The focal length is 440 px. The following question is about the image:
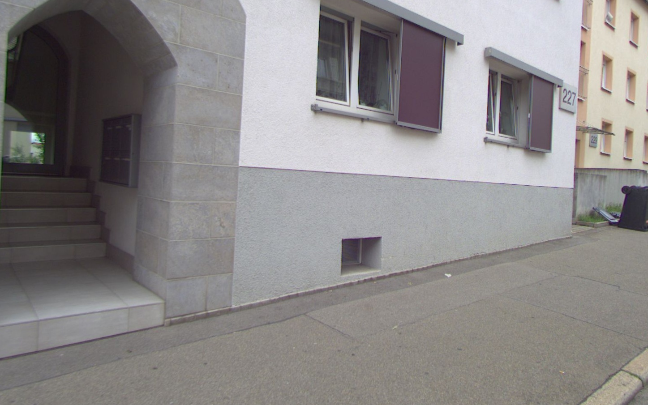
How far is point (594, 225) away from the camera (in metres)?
10.5

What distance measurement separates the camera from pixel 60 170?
7.23 meters

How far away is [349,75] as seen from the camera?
5323 mm

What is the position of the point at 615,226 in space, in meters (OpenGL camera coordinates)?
(6.92, -0.55, -10.49)

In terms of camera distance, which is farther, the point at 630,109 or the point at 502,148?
the point at 630,109

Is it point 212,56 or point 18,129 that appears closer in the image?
point 212,56

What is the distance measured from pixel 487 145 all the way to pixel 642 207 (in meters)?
6.40

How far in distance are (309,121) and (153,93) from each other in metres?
1.53

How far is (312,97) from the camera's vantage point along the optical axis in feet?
15.2

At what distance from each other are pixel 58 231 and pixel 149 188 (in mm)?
2031

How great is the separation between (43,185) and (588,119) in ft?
58.7

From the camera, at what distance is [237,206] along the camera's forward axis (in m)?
4.12

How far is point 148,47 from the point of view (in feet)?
12.5

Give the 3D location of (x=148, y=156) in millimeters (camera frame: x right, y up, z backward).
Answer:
(-1629, 411, -4143)

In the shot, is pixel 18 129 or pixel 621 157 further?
pixel 621 157

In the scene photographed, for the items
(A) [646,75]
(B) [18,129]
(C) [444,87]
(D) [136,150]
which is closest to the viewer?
(D) [136,150]

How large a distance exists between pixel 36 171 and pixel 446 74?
6.40m

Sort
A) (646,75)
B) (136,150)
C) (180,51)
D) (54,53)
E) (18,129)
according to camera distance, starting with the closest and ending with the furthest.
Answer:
(180,51)
(136,150)
(54,53)
(18,129)
(646,75)

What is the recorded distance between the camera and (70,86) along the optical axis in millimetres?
7026

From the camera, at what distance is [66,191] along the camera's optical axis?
606 cm

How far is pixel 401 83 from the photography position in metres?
5.32

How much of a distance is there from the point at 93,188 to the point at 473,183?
5488 millimetres

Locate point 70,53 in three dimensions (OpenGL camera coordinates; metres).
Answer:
(-3.99, 2.27, -6.96)
